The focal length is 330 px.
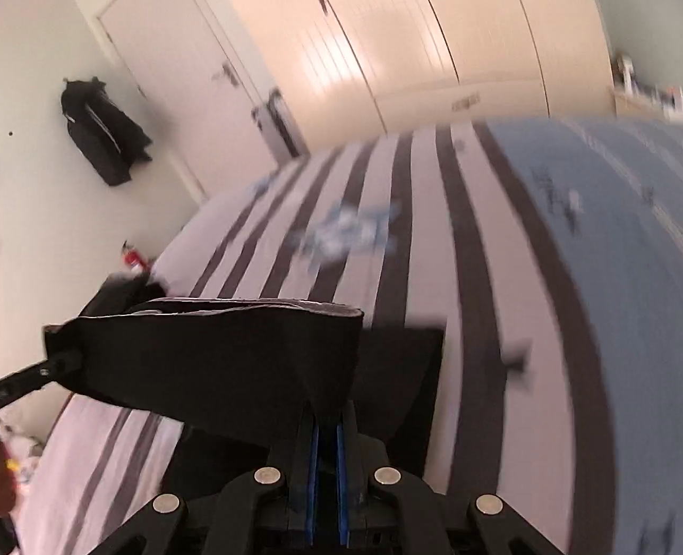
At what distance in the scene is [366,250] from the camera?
0.48 m

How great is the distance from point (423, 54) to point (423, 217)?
1.10m

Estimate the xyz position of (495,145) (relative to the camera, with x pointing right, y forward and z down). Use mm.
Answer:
(330, 616, -294)

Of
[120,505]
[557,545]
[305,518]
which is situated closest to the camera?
[305,518]

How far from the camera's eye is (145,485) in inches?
11.56

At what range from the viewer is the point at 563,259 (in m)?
0.33

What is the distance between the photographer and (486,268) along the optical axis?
14.43 inches

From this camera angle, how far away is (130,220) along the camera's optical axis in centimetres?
196.8

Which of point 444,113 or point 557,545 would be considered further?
point 444,113

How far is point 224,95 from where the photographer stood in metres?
1.88

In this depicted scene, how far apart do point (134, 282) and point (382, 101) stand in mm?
1257

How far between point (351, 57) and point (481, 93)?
57.4 centimetres

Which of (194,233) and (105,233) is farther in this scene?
(105,233)

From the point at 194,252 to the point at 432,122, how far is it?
1.15 meters

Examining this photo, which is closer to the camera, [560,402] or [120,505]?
[560,402]

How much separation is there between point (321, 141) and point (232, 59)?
991mm

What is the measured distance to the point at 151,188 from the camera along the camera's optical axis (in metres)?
2.18

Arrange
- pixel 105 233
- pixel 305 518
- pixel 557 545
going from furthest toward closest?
pixel 105 233, pixel 557 545, pixel 305 518

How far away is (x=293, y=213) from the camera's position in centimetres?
69.2

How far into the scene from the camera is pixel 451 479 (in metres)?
0.21

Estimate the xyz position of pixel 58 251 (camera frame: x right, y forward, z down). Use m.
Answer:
(-1.670, 1.423, -0.237)

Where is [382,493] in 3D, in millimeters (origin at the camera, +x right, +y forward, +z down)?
(10, 60, 46)

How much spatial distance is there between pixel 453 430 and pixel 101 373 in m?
0.26
